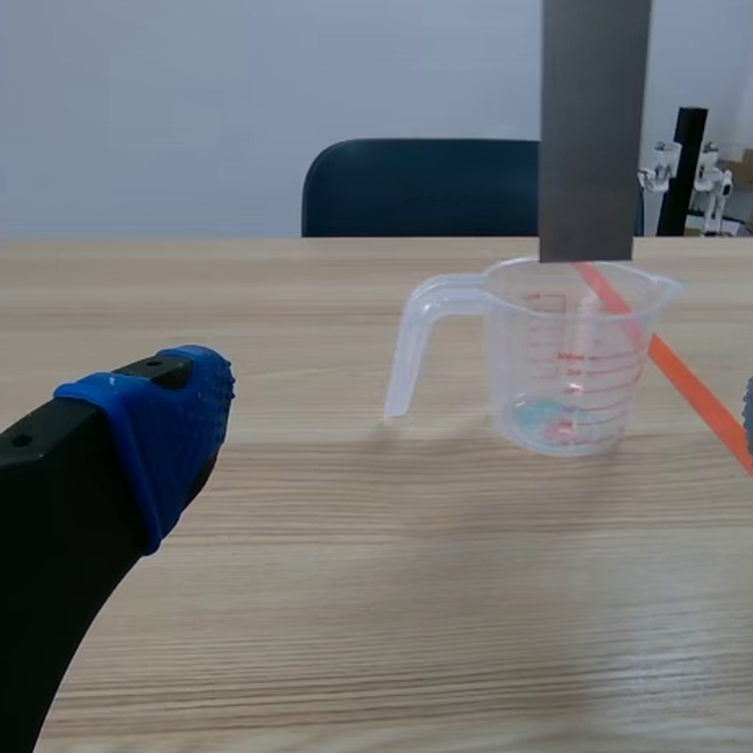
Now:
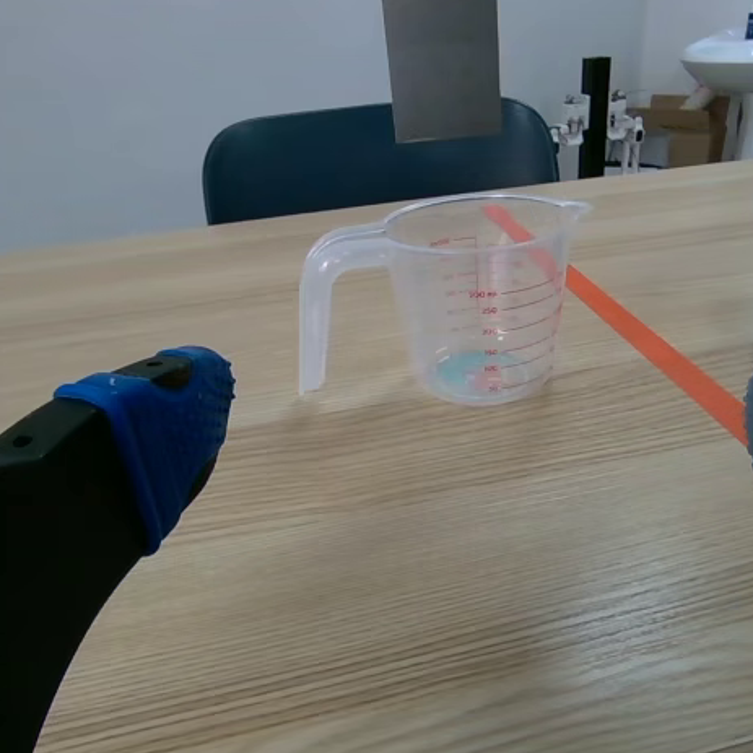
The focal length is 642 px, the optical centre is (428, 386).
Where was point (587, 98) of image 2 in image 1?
[679, 147]
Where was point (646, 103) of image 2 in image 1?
[738, 156]
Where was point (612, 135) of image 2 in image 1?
[699, 186]
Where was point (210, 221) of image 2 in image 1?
[304, 233]
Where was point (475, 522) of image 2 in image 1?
[536, 567]
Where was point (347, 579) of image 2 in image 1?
[416, 601]
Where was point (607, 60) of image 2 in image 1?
[704, 112]
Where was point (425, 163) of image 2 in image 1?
[515, 201]
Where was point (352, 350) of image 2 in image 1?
[433, 382]
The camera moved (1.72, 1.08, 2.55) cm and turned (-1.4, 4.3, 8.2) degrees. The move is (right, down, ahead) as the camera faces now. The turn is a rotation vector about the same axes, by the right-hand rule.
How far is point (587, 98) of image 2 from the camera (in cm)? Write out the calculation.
In image 1: (679, 147)
Lens distortion: small
Without the rotation = (679, 147) rotated by (1.4, -4.3, -8.2) degrees = (590, 105)
Parallax in y = 105 - 98 = 7 px, too small to triangulate
Estimated depth: about 191.0 cm
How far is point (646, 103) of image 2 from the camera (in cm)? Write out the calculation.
In image 1: (738, 156)
Lens distortion: small
Without the rotation = (738, 156) rotated by (1.4, -4.3, -8.2) degrees = (648, 108)
Parallax in y = 108 - 103 = 5 px, too small to triangulate
Estimated depth: about 258.5 cm
